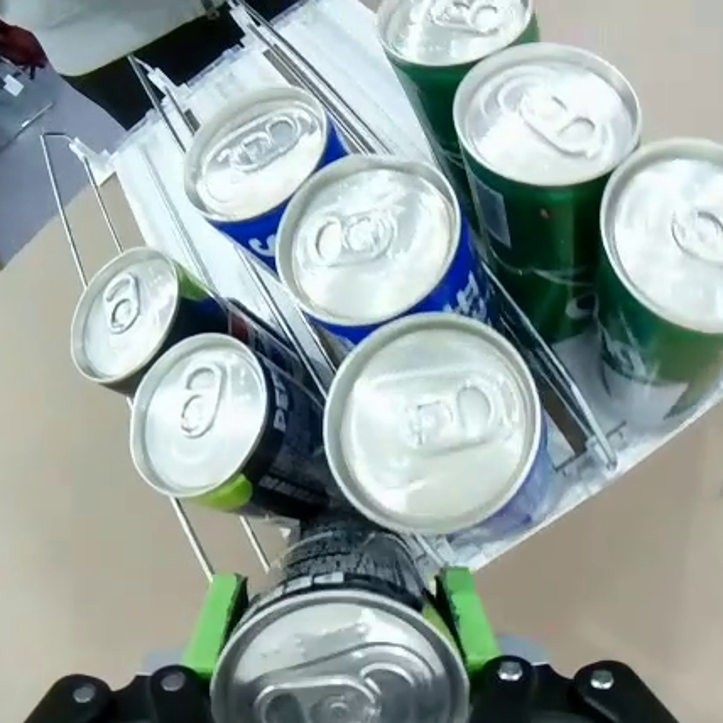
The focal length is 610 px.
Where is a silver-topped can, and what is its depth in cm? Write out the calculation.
Pixel: (436, 423)
Opposite edges: (325, 427), (546, 427)
Span in pixels = 546 - 325 = 221 px
True span ~ 5.2 cm
Distance from the camera = focal length * true span / span in pixels = 610 * 5.2 / 221 = 14.4 cm
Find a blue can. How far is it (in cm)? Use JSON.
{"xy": [249, 159], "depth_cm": 17.9}
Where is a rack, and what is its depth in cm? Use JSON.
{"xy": [320, 49], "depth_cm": 35.4}
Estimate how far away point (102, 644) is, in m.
0.329
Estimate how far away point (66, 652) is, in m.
0.338
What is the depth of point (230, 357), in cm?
18.6
